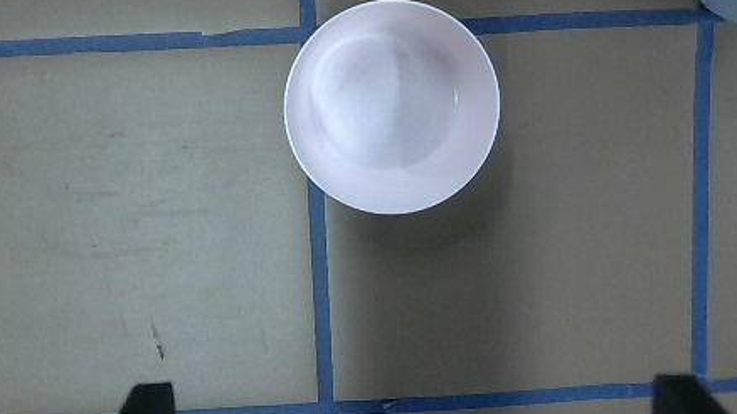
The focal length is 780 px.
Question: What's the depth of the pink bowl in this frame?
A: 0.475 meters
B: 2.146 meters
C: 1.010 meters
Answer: A

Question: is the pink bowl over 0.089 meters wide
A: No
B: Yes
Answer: B

